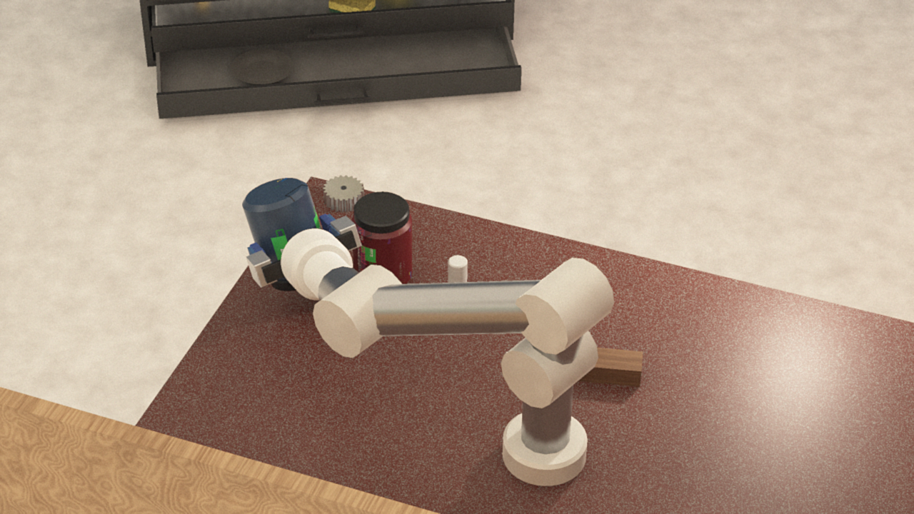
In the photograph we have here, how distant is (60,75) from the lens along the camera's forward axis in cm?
428.3

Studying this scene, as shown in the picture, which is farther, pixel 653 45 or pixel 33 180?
pixel 653 45

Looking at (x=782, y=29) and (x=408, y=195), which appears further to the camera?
(x=782, y=29)

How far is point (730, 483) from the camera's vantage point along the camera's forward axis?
2.124 meters

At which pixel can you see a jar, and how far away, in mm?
(384,234), 2306 mm

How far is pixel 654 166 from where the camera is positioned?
404.2 cm

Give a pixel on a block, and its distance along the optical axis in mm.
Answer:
(616, 368), 2230 mm

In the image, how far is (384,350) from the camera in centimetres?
228.7

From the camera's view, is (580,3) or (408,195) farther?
(580,3)

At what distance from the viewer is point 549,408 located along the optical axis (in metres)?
2.061

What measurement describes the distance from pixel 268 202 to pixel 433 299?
0.332 meters

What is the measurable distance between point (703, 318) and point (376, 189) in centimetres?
171.7

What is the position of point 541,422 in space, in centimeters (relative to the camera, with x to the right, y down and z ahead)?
(9.5, 18.6, 207.7)

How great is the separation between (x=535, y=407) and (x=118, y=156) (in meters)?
2.186

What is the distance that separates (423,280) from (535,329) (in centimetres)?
43.7

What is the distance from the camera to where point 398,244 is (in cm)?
231.9

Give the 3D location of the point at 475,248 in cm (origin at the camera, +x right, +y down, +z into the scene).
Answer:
(2.4, -1.1, 243.8)

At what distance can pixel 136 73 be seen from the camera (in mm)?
4290

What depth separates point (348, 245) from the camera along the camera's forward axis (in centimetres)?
223.7
